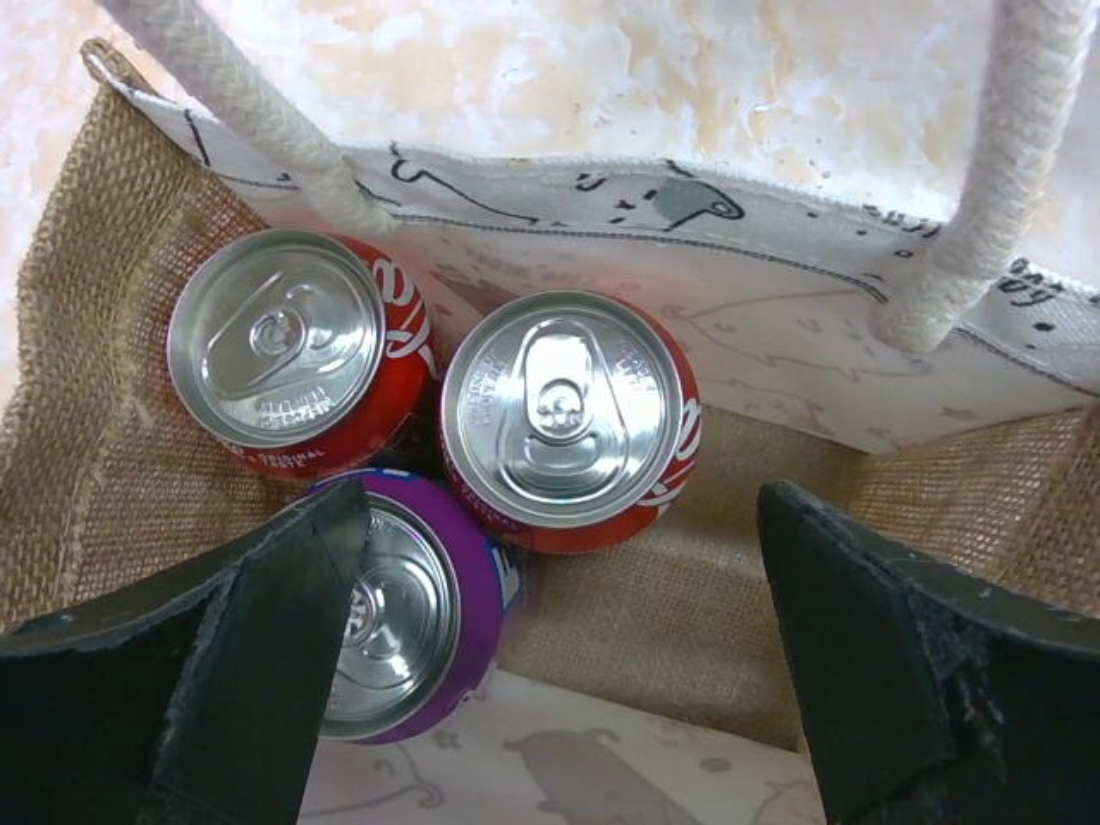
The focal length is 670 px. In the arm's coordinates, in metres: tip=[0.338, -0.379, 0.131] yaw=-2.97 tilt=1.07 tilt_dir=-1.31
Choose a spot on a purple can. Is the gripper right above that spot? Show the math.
Purple can: at (437, 588)
Going straight down, the gripper lands at: (563, 499)
Gap right in the picture ~ -0.028 m
Gap up in the picture ~ -0.020 m
Picture right, in the arm's axes = (cos(yaw), sin(yaw)) = (cos(-2.97), sin(-2.97)) = (-0.985, -0.171)
Picture up, in the arm's axes = (-sin(yaw), cos(yaw)) = (0.171, -0.985)
Move = gap right * picture right + gap up * picture up = -0.028 * (-0.985, -0.171) + (-0.020) * (0.171, -0.985) = (0.024, 0.024) m
Target = tip + move = (0.338, -0.379) + (0.024, 0.024) = (0.362, -0.355) m
Length of the move = sqrt(0.024**2 + 0.024**2) = 0.034 m
Lined up (within 0.02 m)? 0.034 >= 0.02, so no
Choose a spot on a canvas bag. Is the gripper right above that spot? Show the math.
Canvas bag: at (116, 499)
Going straight down, the gripper lands at: (563, 499)
Gap right in the picture ~ -0.102 m
Gap up in the picture ~ 0.000 m
Picture right, in the arm's axes = (cos(yaw), sin(yaw)) = (cos(-2.97), sin(-2.97)) = (-0.985, -0.171)
Picture up, in the arm's axes = (-sin(yaw), cos(yaw)) = (0.171, -0.985)
Move = gap right * picture right + gap up * picture up = -0.102 * (-0.985, -0.171) + 0.000 * (0.171, -0.985) = (0.100, 0.017) m
Target = tip + move = (0.338, -0.379) + (0.100, 0.017) = (0.438, -0.362) m
Length of the move = sqrt(0.100**2 + 0.017**2) = 0.101 m
Lined up (within 0.02 m)? 0.101 >= 0.02, so no
